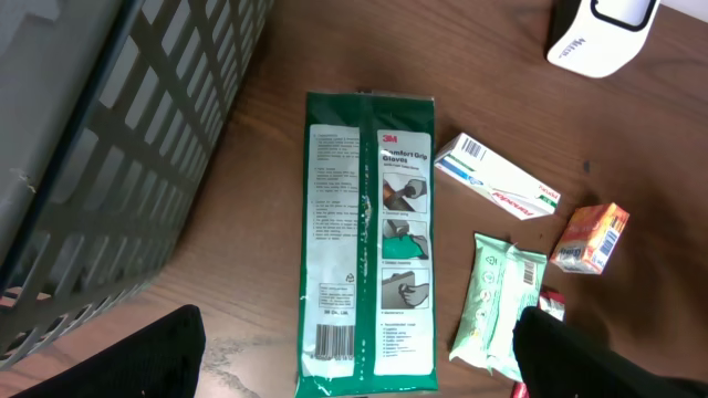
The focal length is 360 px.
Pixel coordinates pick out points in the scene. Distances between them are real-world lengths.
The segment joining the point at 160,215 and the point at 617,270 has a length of 18.7 inches.
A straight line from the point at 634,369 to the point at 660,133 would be 21.1 inches long.
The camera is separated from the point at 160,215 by 9.5 inches.
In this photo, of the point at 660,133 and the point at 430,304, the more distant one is the point at 660,133.
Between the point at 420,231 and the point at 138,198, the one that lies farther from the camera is the point at 420,231.
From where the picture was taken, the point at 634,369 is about 2.5 inches away.
